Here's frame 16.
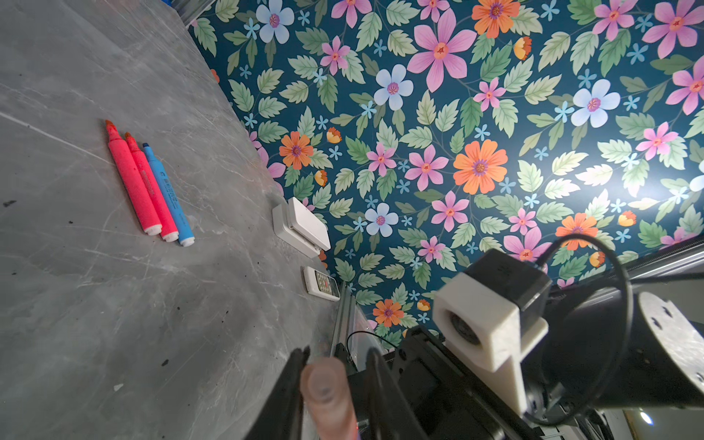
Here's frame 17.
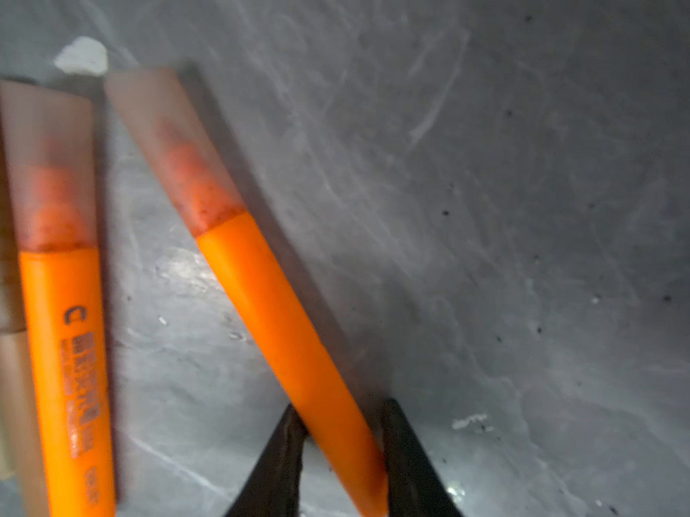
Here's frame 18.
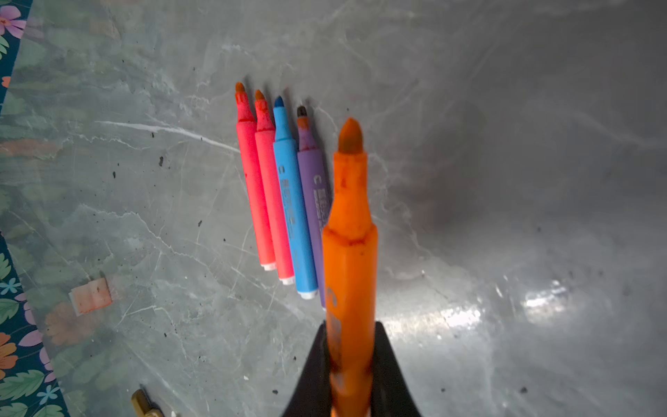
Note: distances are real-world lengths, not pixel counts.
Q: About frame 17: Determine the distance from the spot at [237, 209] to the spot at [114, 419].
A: Approximately 8.1 cm.
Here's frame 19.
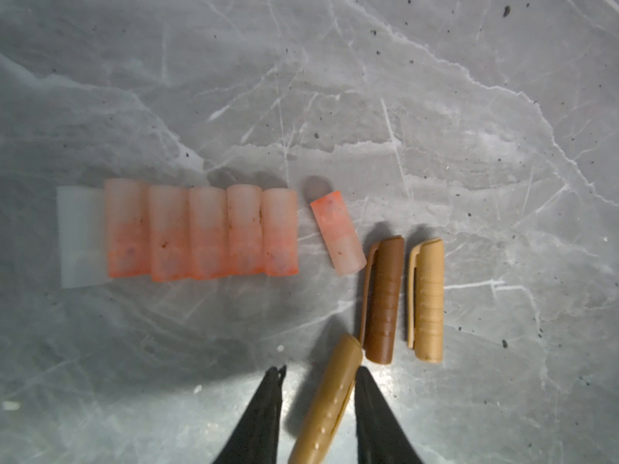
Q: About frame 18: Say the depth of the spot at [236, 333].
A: Approximately 21.5 cm.
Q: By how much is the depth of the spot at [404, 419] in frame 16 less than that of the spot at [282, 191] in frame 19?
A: 5.1 cm.
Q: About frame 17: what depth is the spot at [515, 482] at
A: Approximately 10.5 cm.
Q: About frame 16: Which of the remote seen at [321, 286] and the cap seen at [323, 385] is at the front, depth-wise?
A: The cap.
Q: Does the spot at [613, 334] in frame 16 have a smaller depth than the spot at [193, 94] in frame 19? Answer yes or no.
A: No.
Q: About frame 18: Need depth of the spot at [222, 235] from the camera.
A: Approximately 20.3 cm.
